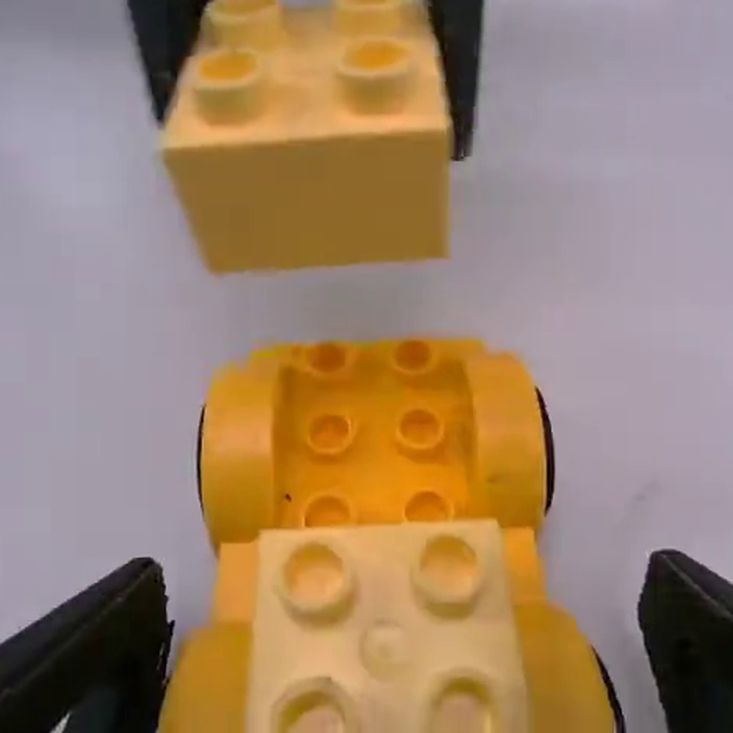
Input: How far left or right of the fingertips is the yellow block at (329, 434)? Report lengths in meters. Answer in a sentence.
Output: The left-right offset of the yellow block at (329, 434) with respect to the end effector is 0.014 m to the left.
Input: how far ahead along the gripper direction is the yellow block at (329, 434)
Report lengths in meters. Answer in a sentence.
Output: To be level with the yellow block at (329, 434), the gripper must still advance 0.024 m.
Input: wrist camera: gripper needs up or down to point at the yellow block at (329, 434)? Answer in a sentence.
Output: In the wrist camera frame, the gripper points at the yellow block at (329, 434) by going up.
